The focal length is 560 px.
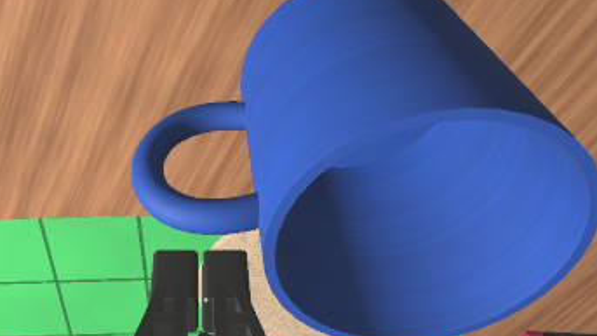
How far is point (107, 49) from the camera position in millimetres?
188

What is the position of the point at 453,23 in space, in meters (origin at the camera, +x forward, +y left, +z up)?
(0.165, -0.043, 0.041)

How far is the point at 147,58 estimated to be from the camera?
7.61 inches

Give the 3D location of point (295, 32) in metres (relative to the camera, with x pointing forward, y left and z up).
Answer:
(0.170, 0.001, 0.042)

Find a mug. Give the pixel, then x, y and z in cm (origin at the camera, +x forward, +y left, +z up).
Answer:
(401, 197), at (21.6, -3.7, -1.1)

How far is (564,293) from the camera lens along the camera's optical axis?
31.4 centimetres

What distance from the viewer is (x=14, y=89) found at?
0.630 ft

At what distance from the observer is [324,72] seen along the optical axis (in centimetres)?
14.7

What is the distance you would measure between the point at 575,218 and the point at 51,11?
167 mm

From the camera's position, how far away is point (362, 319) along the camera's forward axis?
0.574 ft

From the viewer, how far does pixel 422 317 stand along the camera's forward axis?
17.8 cm

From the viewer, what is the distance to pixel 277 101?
15.5 cm
